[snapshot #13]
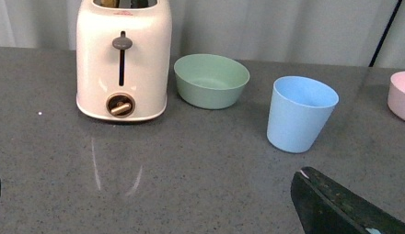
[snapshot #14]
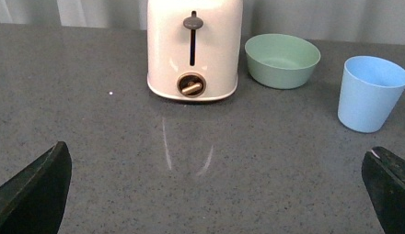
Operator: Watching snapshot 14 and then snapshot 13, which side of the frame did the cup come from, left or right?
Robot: right
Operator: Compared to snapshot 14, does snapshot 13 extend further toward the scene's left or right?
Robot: right
